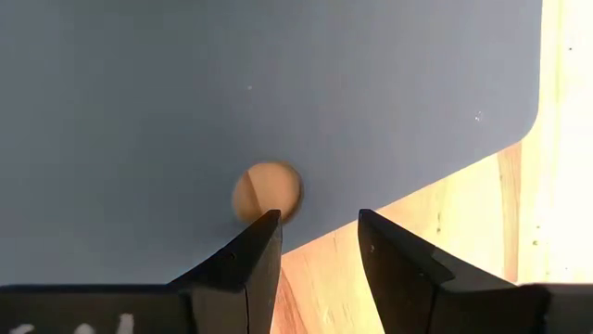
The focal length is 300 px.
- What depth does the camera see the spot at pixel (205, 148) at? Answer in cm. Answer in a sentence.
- The spot at pixel (205, 148) lies at roughly 9.5 cm from the camera.
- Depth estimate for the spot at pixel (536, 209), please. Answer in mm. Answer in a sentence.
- The z-distance from the camera to the spot at pixel (536, 209) is 172 mm.
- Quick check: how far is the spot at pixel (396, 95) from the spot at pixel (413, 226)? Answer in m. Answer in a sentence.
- The real-world distance between the spot at pixel (396, 95) and the spot at pixel (413, 226) is approximately 0.063 m.
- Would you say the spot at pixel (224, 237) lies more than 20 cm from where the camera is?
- nope
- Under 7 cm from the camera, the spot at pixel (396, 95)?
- nope
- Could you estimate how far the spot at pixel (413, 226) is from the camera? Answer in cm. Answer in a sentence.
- Along the camera's viewing axis, the spot at pixel (413, 226) is 14.0 cm out.
